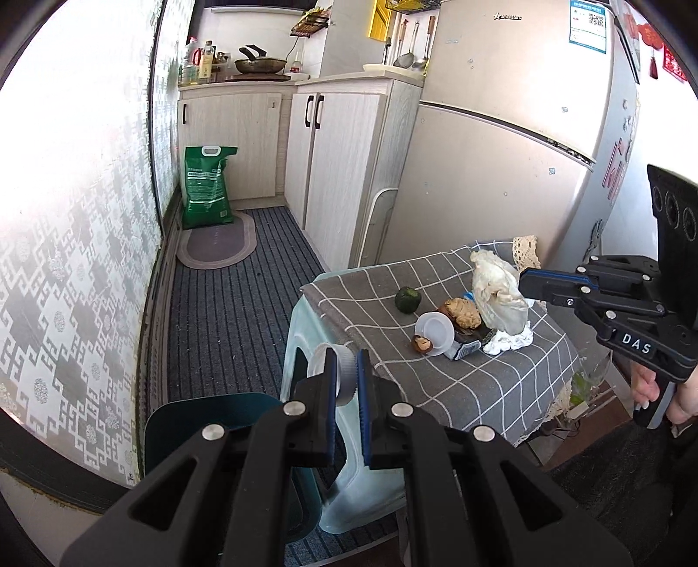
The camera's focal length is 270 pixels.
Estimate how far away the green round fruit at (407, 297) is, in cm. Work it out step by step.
Physical span ≈ 2.8 cm
Edges: (400, 312), (413, 288)
Apparent span = √((413 − 400)² + (312 − 288)²) = 27 px
Depth = focal length × physical span / apparent span = 270 × 2.8 / 27 = 28.0 cm
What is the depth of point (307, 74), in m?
1.152
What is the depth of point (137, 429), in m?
0.349
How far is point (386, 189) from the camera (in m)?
0.646
